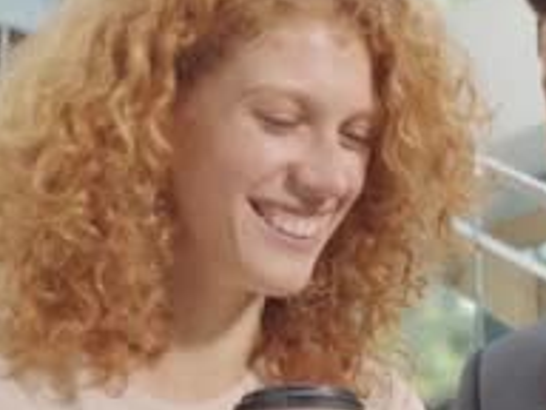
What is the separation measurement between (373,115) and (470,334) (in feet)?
6.56

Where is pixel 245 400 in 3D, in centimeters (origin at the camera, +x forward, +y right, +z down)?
(148, -2, 14)

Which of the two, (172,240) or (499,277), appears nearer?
(172,240)

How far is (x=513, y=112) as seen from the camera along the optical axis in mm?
8126

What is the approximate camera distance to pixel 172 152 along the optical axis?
1.77 meters

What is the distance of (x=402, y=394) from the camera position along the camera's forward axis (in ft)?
6.20

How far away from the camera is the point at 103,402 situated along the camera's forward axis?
5.71ft

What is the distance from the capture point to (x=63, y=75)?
1.83 m

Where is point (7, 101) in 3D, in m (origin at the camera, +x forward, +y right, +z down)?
(1.90, -0.24, -0.09)

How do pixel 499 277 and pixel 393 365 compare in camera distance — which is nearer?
pixel 393 365

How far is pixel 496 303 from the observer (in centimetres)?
370

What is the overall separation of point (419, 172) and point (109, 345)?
328 millimetres

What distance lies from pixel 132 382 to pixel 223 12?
33cm

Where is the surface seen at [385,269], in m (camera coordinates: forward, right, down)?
(1.92, 0.10, 0.06)

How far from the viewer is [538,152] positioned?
7.95 meters

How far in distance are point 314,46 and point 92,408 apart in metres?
0.36

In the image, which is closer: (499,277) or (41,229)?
(41,229)

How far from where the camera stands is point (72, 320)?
175 cm

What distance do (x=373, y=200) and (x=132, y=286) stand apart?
272 mm

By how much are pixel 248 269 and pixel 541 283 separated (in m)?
1.97

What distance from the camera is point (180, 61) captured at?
1785 mm
